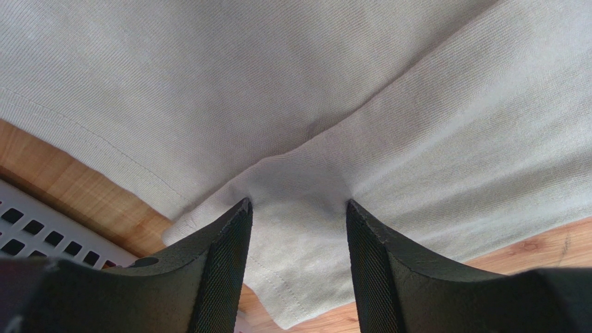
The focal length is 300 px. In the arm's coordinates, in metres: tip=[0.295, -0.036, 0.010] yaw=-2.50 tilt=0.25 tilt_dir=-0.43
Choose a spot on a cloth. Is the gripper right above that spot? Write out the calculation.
Cloth: pixel (401, 104)
Going straight down, the gripper lands at: (299, 205)
Gap right in the picture ≈ 0.039 m
Gap up in the picture ≈ 0.057 m
Picture right, in the arm's axes = (cos(yaw), sin(yaw)) = (cos(-2.50), sin(-2.50)) = (-0.801, -0.598)
Picture up, in the arm's axes = (-sin(yaw), cos(yaw)) = (0.598, -0.801)
Move = gap right × picture right + gap up × picture up = 0.039 × (-0.801, -0.598) + 0.057 × (0.598, -0.801) = (0.003, -0.069) m
Target = tip + move = (0.295, -0.036) + (0.003, -0.069) = (0.298, -0.105) m
Distance to move = √(0.003² + (-0.069)²) = 0.069 m
Lined up (within 0.02 m)? 0.069 ≥ 0.02, so no
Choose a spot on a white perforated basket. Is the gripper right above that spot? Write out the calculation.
White perforated basket: pixel (40, 232)
Going straight down, the gripper lands at: (299, 205)
Gap right in the picture ≈ -0.131 m
Gap up in the picture ≈ -0.015 m
Picture right, in the arm's axes = (cos(yaw), sin(yaw)) = (cos(-2.50), sin(-2.50)) = (-0.801, -0.598)
Picture up, in the arm's axes = (-sin(yaw), cos(yaw)) = (0.598, -0.801)
Move = gap right × picture right + gap up × picture up = -0.131 × (-0.801, -0.598) + (-0.015) × (0.598, -0.801) = (0.096, 0.090) m
Target = tip + move = (0.295, -0.036) + (0.096, 0.090) = (0.391, 0.054) m
Distance to move = √(0.096² + 0.090²) = 0.132 m
Lined up (within 0.02 m)? 0.132 ≥ 0.02, so no
